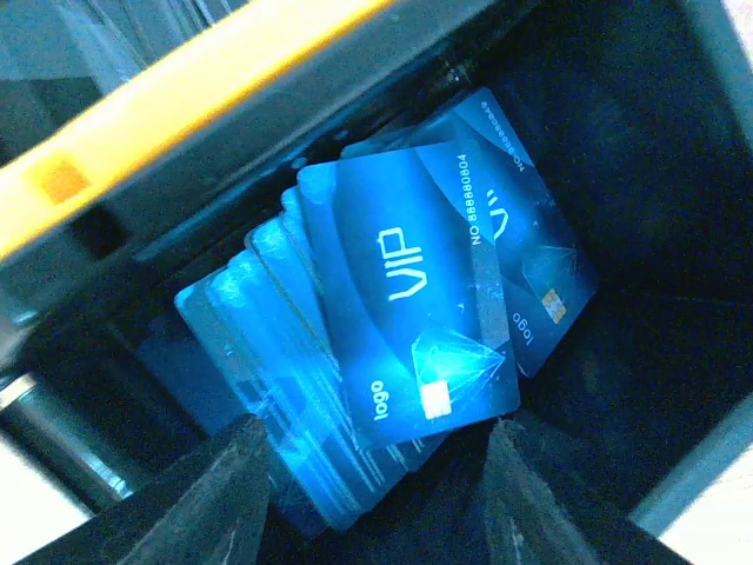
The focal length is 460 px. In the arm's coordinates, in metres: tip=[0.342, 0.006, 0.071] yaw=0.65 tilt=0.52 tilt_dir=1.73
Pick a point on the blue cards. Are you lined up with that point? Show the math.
Blue cards: at (400, 343)
Where the gripper would land: (348, 388)
Gap right in the picture ≈ 0.015 m
Gap up in the picture ≈ 0.012 m
Picture right, in the arm's axes = (cos(yaw), sin(yaw)) = (cos(0.65), sin(0.65)) = (0.796, 0.605)
Picture up, in the arm's axes = (-sin(yaw), cos(yaw)) = (-0.605, 0.796)
Move = gap right × picture right + gap up × picture up = 0.015 × (0.796, 0.605) + 0.012 × (-0.605, 0.796) = (0.005, 0.019) m
Goal = tip + move = (0.342, 0.006) + (0.005, 0.019) = (0.347, 0.025) m
Distance to move = √(0.005² + 0.019²) = 0.01965 m
Lined up (within 0.02 m)? 0.01965 < 0.02, so yes
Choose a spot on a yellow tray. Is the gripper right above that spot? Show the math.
Yellow tray: at (177, 106)
Where the gripper would land: (348, 388)
Gap right in the picture ≈ -0.036 m
Gap up in the picture ≈ 0.060 m
Picture right, in the arm's axes = (cos(yaw), sin(yaw)) = (cos(0.65), sin(0.65)) = (0.796, 0.605)
Picture up, in the arm's axes = (-sin(yaw), cos(yaw)) = (-0.605, 0.796)
Move = gap right × picture right + gap up × picture up = -0.036 × (0.796, 0.605) + 0.060 × (-0.605, 0.796) = (-0.065, 0.026) m
Goal = tip + move = (0.342, 0.006) + (-0.065, 0.026) = (0.277, 0.032) m
Distance to move = √((-0.065)² + 0.026²) = 0.070 m
Lined up (within 0.02 m)? 0.070 ≥ 0.02, so no
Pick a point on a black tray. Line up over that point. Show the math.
Black tray: at (659, 177)
Where the gripper would land: (348, 388)
Gap right in the picture ≈ 0.084 m
Gap up in the picture ≈ 0.059 m
Picture right, in the arm's axes = (cos(yaw), sin(yaw)) = (cos(0.65), sin(0.65)) = (0.796, 0.605)
Picture up, in the arm's axes = (-sin(yaw), cos(yaw)) = (-0.605, 0.796)
Move = gap right × picture right + gap up × picture up = 0.084 × (0.796, 0.605) + 0.059 × (-0.605, 0.796) = (0.031, 0.098) m
Goal = tip + move = (0.342, 0.006) + (0.031, 0.098) = (0.373, 0.104) m
Distance to move = √(0.031² + 0.098²) = 0.103 m
Lined up before the move (within 0.02 m)? 0.103 ≥ 0.02, so no
